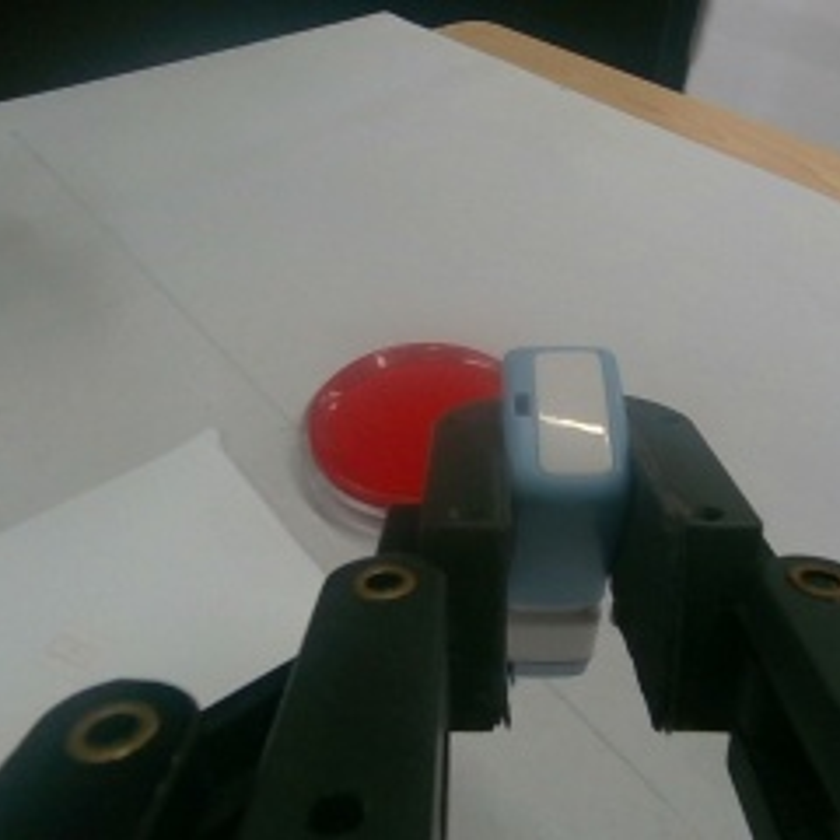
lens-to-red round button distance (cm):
25
